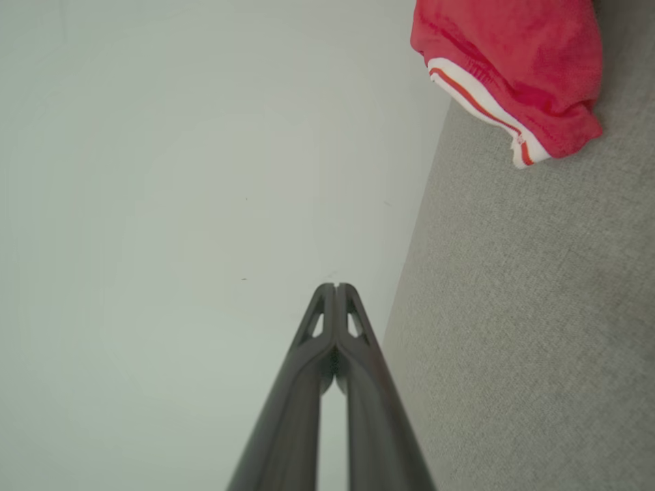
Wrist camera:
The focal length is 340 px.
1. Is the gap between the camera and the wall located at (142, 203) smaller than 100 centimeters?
yep
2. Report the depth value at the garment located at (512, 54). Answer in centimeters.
14.2 centimeters
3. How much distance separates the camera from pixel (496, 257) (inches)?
9.2 inches
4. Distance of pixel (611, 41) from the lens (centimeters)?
15.3 centimeters
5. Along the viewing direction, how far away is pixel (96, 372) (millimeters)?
531 millimeters
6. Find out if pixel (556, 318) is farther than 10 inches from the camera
nope
